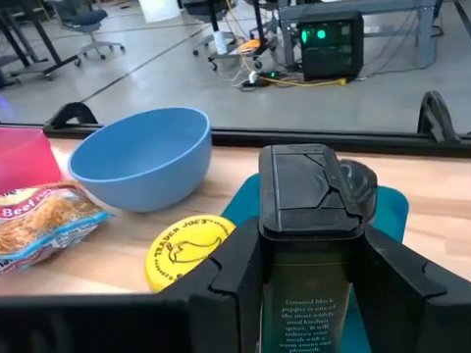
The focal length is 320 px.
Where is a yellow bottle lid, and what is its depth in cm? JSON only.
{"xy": [185, 243], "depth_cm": 15.6}
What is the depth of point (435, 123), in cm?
37.0
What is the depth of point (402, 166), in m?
0.357
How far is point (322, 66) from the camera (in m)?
2.764
